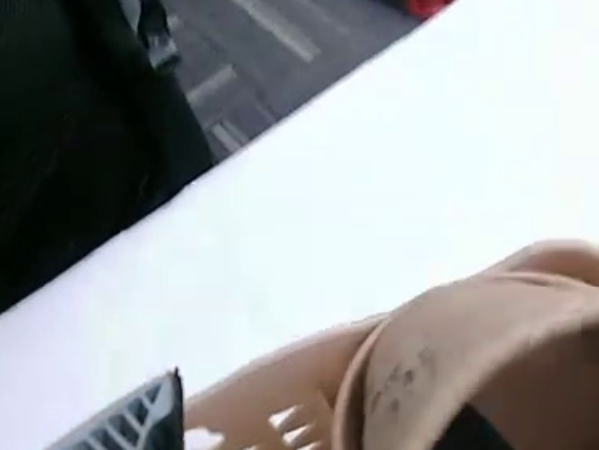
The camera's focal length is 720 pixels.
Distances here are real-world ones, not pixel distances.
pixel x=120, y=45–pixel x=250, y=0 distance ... 1033 millimetres
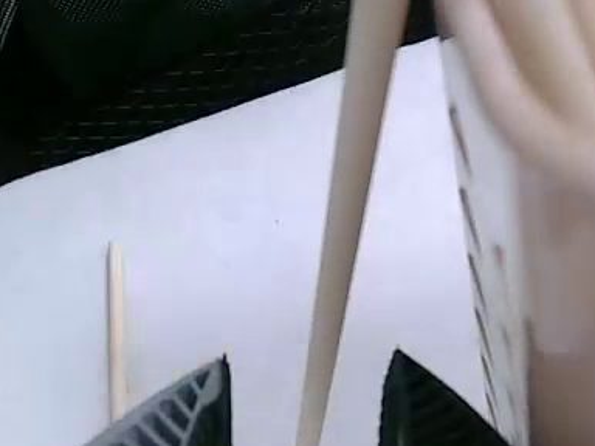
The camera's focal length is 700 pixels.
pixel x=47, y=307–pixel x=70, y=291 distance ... 11 millimetres
